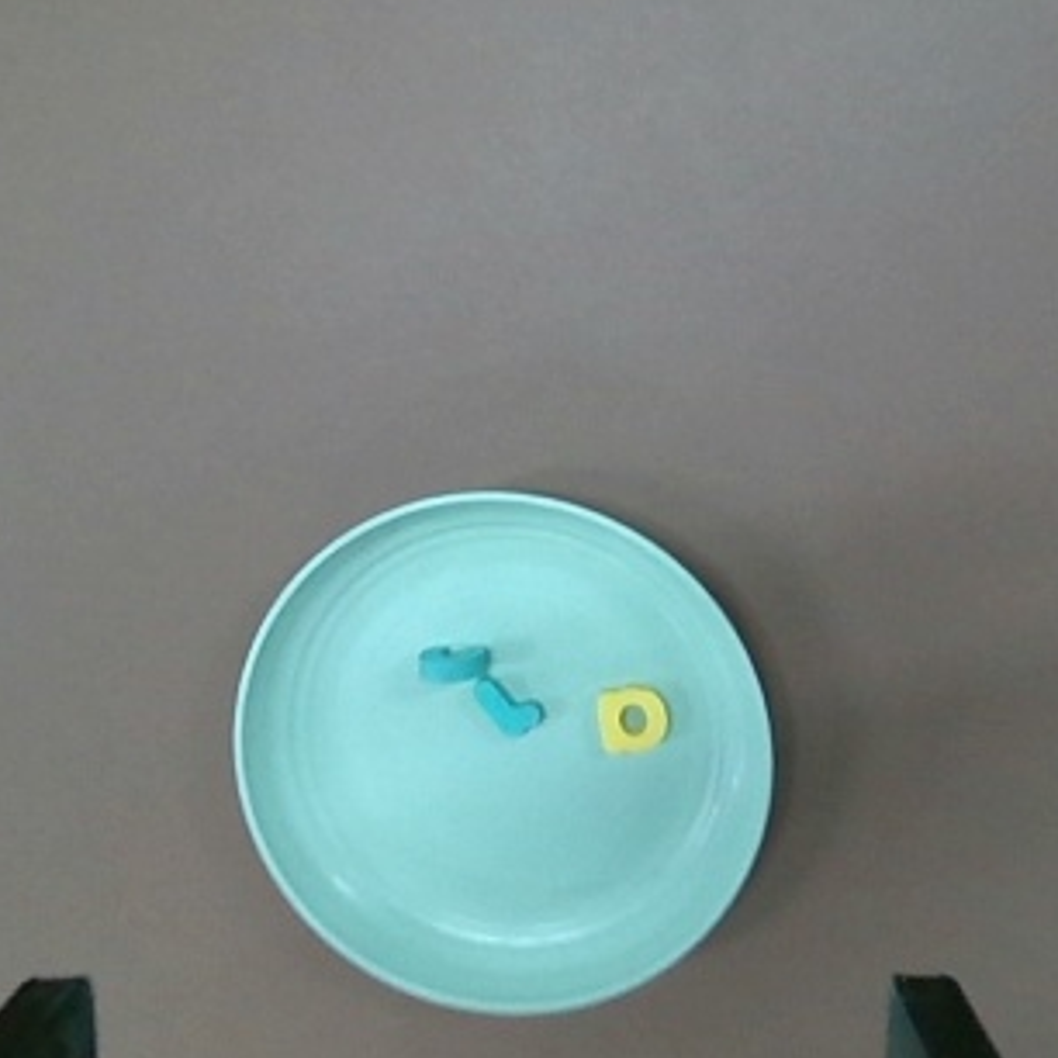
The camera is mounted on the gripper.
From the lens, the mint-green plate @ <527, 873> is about 508 millimeters away.
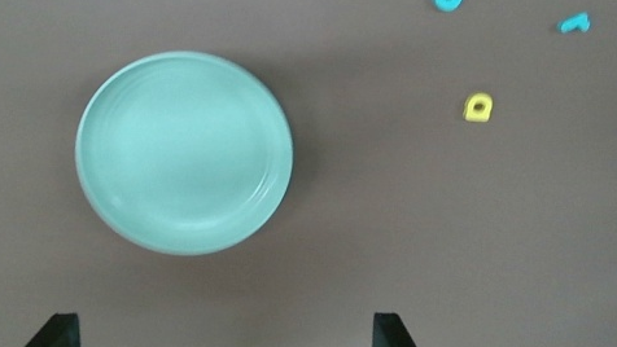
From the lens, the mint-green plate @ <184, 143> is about 481 millimeters away.
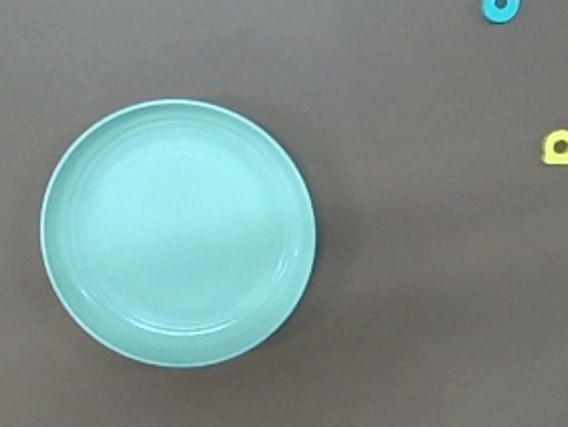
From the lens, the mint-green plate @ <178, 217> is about 581 millimeters away.
